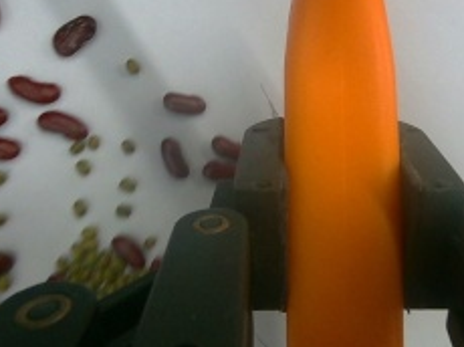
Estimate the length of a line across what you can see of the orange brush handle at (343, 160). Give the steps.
True size ≈ 1.9 cm
Edge pixels: (287, 162), (398, 160)
Apparent size = sqrt((398 - 287)^2 + (162 - 160)^2) = 111 px
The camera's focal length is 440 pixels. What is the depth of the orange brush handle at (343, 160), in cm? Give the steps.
Depth = focal length * true size / apparent size = 440 * 1.9 / 111 = 7.5 cm
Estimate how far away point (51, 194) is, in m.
0.148
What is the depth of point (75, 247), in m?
0.148
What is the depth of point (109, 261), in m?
0.152
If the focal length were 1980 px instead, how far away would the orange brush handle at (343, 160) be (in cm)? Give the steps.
Depth = focal length * true size / apparent size = 1980 * 1.9 / 111 = 33.9 cm
